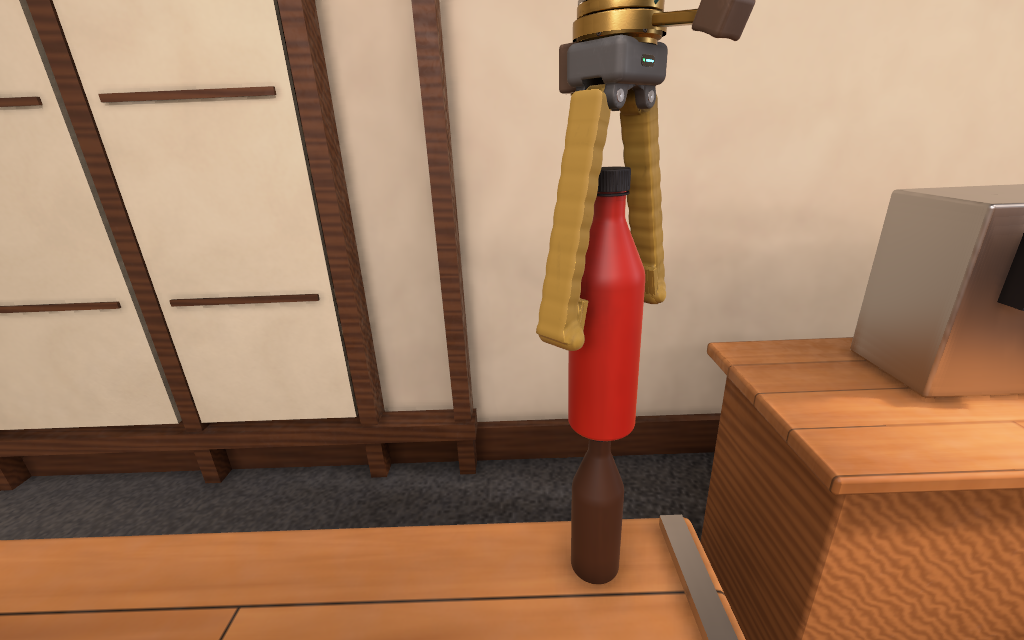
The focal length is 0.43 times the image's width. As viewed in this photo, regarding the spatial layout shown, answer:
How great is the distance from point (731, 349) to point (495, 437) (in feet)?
3.769

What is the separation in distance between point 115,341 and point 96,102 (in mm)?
878

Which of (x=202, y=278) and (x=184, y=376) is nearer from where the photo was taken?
(x=202, y=278)

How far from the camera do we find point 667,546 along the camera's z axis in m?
0.600

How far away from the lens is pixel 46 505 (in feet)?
6.485

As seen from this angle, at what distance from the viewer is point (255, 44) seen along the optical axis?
142.1 cm

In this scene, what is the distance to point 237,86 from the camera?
1.464m

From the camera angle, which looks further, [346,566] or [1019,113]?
[1019,113]

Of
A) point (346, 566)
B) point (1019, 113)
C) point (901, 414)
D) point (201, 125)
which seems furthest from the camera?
point (1019, 113)

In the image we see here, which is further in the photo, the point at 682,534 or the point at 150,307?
the point at 150,307

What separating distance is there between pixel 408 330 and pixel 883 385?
1.574m

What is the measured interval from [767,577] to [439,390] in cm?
136.1

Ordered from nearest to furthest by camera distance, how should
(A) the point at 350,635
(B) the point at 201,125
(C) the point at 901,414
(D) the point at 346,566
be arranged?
(A) the point at 350,635, (D) the point at 346,566, (C) the point at 901,414, (B) the point at 201,125

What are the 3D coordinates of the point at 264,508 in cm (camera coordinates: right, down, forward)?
(-103.2, 78.6, 191.1)

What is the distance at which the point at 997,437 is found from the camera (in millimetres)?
899

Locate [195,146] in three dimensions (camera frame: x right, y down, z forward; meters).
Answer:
(-1.058, -0.580, 1.532)

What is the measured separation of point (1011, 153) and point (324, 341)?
2.668 m

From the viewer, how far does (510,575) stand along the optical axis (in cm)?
57.2

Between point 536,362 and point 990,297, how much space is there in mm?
1393

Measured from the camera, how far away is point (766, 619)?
116.5 cm

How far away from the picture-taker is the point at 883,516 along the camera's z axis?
2.936 ft

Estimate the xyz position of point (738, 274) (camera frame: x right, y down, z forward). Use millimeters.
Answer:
(916, -184, 1852)

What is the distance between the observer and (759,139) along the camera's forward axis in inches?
65.31
